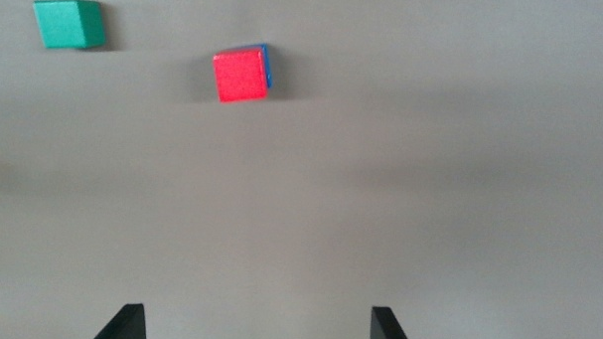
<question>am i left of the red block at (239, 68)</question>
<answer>nope</answer>
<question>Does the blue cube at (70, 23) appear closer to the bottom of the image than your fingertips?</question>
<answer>nope</answer>
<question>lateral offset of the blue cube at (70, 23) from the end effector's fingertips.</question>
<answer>left by 0.224 m</answer>
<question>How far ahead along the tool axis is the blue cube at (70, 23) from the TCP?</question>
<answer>0.279 m</answer>
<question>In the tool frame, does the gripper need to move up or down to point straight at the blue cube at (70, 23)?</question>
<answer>up</answer>
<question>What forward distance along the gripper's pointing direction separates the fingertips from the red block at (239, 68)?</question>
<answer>0.253 m</answer>
